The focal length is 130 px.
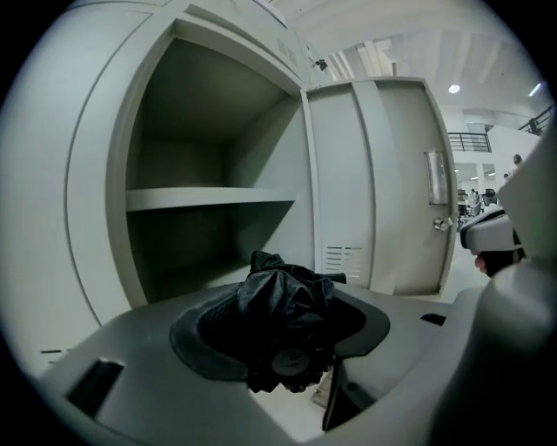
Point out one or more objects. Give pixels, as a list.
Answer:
- umbrella [286, 305]

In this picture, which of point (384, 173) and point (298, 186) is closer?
point (384, 173)

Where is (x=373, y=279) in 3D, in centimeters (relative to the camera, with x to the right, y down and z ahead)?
(16.6, 10.0, 19.0)

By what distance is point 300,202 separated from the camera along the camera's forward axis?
26.2 cm

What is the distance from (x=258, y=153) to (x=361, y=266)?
1.154ft

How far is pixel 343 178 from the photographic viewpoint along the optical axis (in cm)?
20.7

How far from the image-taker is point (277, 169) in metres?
0.292

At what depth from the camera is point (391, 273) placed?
17.4 cm

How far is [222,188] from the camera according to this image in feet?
0.518

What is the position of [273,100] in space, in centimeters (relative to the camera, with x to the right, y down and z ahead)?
(-1.2, -28.6, 24.5)

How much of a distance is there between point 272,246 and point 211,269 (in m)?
0.225

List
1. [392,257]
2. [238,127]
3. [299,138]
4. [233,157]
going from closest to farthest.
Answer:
[392,257] → [299,138] → [238,127] → [233,157]

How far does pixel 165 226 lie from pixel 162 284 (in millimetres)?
186

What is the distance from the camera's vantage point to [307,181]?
0.245 m

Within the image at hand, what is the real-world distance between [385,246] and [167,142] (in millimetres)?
657

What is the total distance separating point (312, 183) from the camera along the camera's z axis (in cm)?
21.9

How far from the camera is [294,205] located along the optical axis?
0.894ft

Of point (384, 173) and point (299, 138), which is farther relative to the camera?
point (299, 138)
